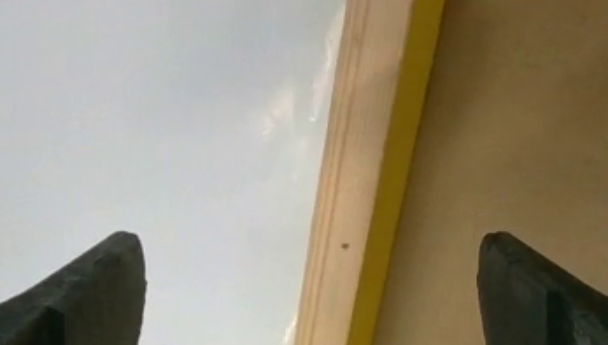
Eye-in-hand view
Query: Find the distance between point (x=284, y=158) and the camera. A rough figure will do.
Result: The depth is 21 centimeters.
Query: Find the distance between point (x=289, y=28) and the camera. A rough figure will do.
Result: The depth is 19 centimeters.
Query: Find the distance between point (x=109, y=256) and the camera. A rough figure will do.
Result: The depth is 13 centimeters.
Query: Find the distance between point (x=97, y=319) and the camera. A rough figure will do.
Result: The depth is 12 centimeters.
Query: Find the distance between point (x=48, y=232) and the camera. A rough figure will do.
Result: The depth is 28 centimeters.
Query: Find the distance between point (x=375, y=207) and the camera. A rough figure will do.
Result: The depth is 19 centimeters.
